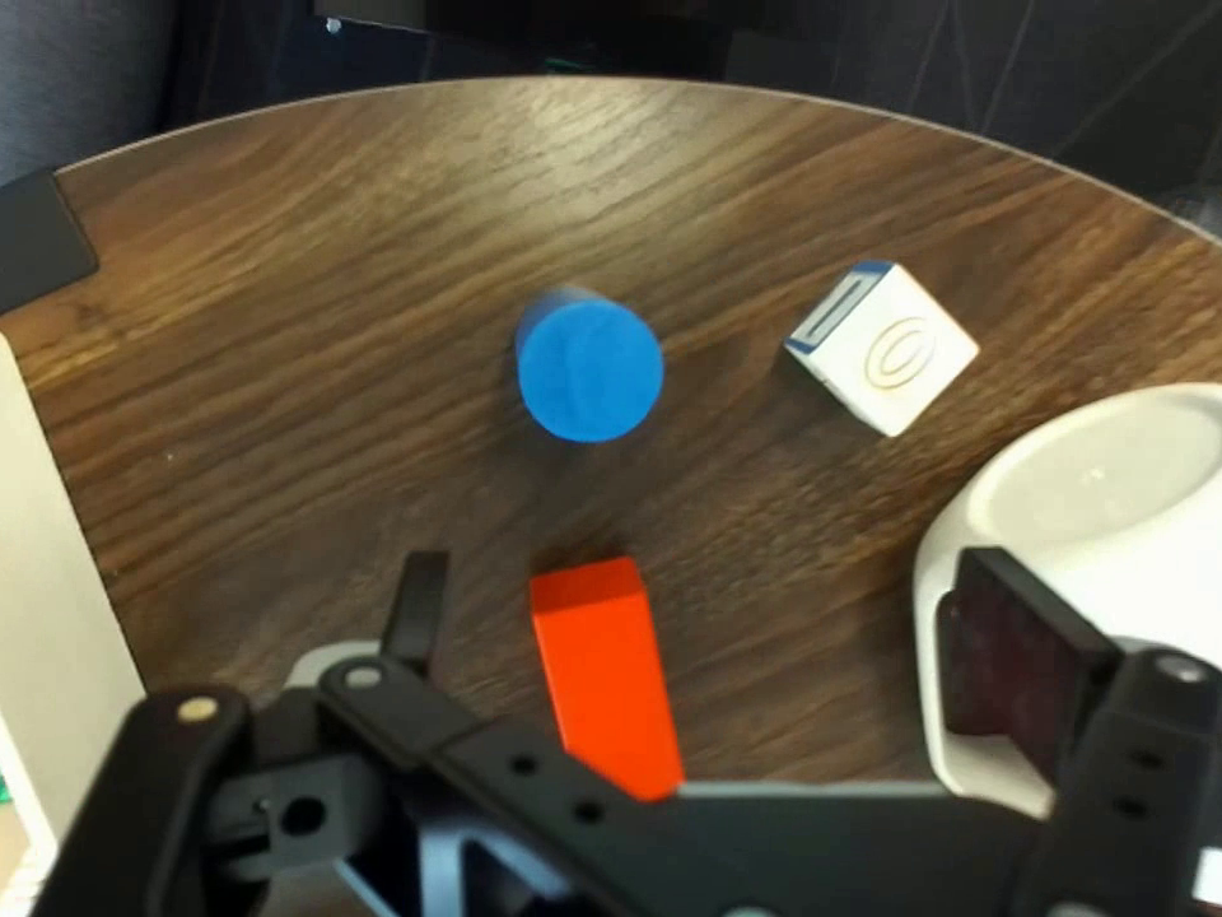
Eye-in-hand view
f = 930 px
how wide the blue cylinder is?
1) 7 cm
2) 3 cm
2
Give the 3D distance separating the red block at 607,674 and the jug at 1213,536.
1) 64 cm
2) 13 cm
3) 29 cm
2
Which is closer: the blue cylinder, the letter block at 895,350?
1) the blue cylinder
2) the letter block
1
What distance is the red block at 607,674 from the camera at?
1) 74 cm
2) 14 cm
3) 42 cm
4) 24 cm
4
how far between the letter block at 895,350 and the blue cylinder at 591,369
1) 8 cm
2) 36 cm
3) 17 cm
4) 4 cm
1
